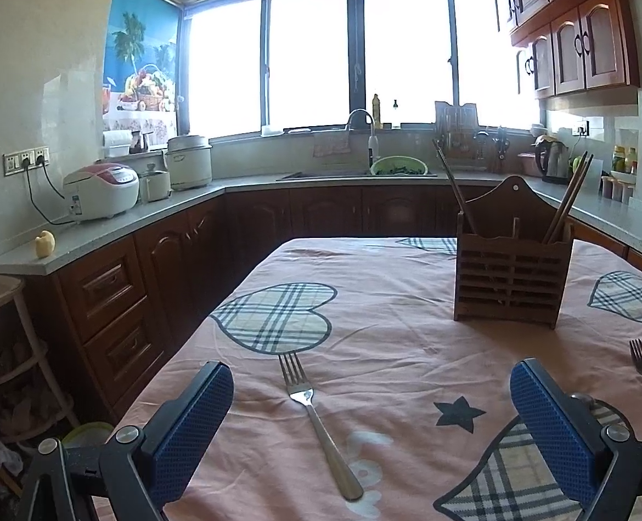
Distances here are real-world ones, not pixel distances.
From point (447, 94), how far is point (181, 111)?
6.520 ft

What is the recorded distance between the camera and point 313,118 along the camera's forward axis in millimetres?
2289

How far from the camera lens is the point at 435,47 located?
6.475 feet

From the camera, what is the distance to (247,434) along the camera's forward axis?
272 mm

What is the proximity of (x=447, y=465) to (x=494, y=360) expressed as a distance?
0.505 ft

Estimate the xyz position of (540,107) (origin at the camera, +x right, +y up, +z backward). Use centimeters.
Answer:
(161.0, 118.6, -198.7)

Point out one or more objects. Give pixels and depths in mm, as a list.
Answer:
- wooden utensil holder (512, 274): 375 mm
- pink cloth (400, 329): 418 mm
- fork (319, 425): 277 mm
- rice cooker (100, 192): 1098 mm

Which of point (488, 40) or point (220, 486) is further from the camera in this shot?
point (488, 40)

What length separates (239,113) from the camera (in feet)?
7.704

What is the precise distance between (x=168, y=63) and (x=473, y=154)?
2250mm

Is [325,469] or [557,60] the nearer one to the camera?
[325,469]

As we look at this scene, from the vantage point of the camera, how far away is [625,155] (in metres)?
1.083

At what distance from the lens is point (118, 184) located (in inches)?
44.90

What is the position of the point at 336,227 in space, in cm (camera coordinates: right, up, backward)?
(7.5, 16.7, -171.9)

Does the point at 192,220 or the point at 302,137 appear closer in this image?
the point at 192,220

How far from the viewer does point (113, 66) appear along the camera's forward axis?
1.485 meters

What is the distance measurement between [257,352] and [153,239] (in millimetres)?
1006

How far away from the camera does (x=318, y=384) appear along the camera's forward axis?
0.331 metres
